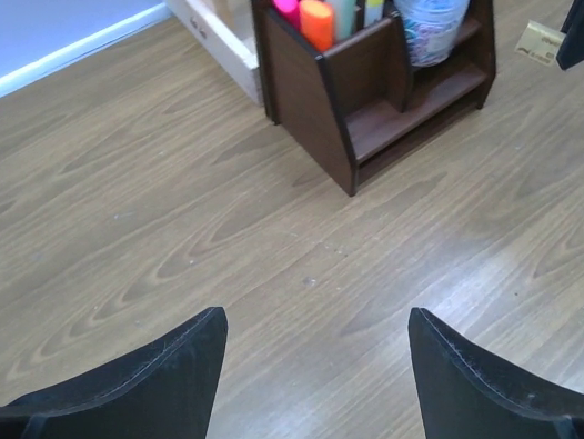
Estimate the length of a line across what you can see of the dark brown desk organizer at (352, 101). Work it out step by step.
Physical span ≈ 22.8 cm
Edges: (263, 93), (487, 93)
Span in pixels = 487 - 263 = 224 px
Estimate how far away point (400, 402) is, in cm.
34.1
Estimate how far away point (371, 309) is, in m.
0.37
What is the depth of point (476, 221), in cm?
40.8
